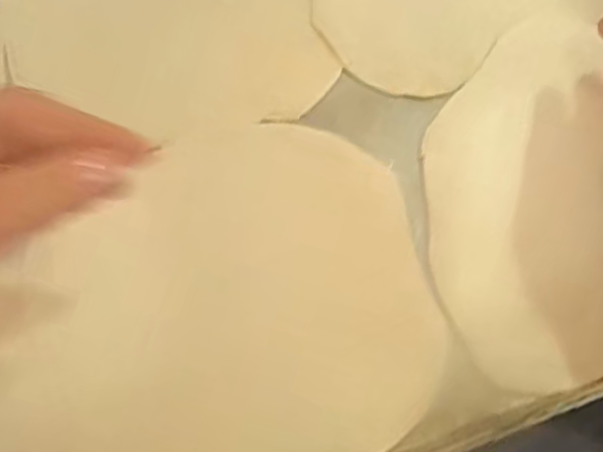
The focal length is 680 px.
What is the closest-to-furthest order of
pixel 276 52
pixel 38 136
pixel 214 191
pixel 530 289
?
pixel 38 136
pixel 530 289
pixel 214 191
pixel 276 52

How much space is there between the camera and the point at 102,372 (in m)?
0.34

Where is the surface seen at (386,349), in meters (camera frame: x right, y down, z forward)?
(0.044, 0.061, 0.337)

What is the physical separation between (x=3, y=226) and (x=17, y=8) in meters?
0.25

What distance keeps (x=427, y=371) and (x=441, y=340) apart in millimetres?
17

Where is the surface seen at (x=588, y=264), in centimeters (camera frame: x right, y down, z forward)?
(15.3, 2.0, 34.8)

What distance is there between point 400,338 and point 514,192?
107 mm

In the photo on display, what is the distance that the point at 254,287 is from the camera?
1.172ft

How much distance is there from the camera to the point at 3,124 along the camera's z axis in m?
0.24

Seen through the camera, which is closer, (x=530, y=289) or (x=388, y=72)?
(x=530, y=289)

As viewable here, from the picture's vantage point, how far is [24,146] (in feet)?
0.80

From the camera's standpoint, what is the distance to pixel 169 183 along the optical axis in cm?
37.9

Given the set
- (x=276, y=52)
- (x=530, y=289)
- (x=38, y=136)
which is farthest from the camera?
(x=276, y=52)

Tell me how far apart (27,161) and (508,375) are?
228 mm

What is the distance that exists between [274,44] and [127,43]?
8.7cm

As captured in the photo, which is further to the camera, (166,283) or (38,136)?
(166,283)

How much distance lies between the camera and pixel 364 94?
407 mm

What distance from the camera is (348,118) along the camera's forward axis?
400mm

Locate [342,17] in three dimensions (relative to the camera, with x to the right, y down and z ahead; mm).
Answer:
(27, -132, 430)

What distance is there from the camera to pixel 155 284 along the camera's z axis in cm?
35.5

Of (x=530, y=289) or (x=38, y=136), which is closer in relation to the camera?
(x=38, y=136)

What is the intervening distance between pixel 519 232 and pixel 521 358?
71mm

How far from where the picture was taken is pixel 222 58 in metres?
0.42
